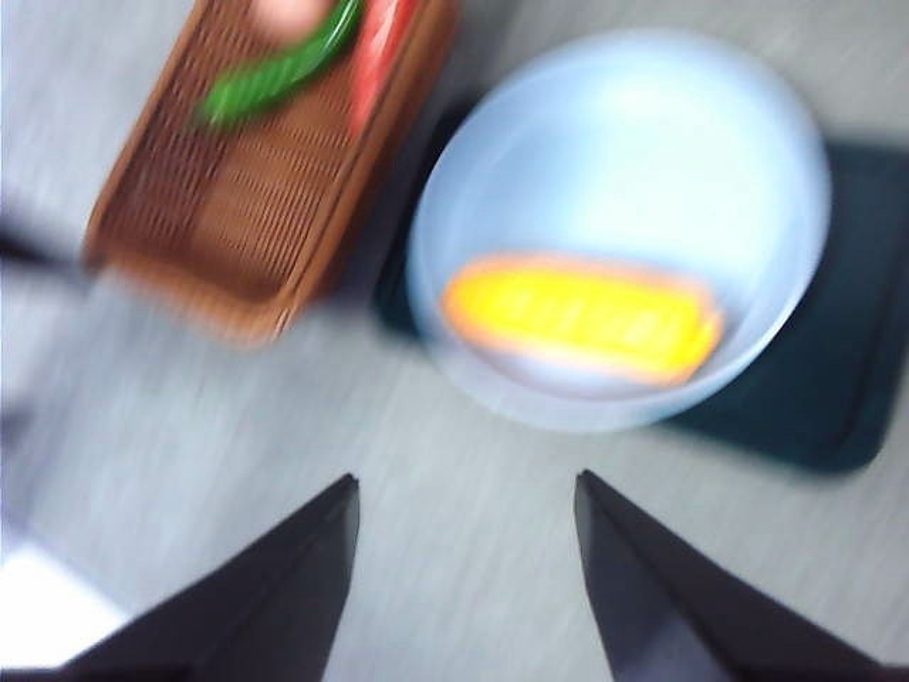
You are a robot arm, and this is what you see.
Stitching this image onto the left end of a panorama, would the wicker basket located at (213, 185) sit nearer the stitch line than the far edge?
no
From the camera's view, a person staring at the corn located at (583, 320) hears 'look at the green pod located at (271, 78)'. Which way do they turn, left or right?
left
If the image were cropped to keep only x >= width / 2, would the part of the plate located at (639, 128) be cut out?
no
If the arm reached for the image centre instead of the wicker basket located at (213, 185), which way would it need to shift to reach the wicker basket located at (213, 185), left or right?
left
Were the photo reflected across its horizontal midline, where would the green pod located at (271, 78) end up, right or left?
left
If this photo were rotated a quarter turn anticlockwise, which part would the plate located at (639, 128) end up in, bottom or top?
top
